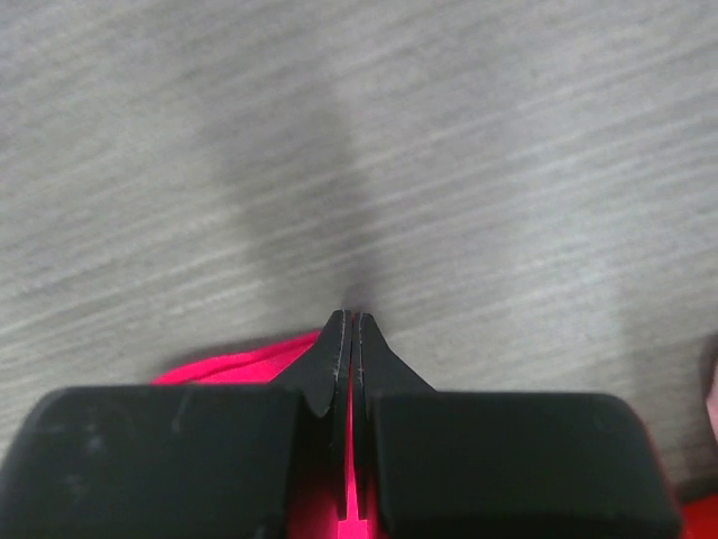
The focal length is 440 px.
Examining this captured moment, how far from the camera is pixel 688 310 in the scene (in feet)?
0.472

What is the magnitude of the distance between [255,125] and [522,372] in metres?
0.122

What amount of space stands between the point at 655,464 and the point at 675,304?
138mm

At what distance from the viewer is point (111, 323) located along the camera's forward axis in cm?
15.9

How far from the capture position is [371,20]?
12.9cm

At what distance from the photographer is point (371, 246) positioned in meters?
0.145

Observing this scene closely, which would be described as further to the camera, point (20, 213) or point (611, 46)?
point (20, 213)

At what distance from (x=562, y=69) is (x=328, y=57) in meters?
0.070

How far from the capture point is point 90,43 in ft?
0.443

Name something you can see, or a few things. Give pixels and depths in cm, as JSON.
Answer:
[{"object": "pink cloth", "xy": [224, 365], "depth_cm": 15.7}]

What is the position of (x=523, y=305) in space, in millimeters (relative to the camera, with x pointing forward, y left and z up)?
(147, -54, -12)

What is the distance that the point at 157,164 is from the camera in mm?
143

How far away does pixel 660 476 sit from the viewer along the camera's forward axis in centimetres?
3.1

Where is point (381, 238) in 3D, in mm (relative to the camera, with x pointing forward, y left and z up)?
(144, -7, 10)

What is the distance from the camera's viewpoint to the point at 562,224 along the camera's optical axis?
0.458ft
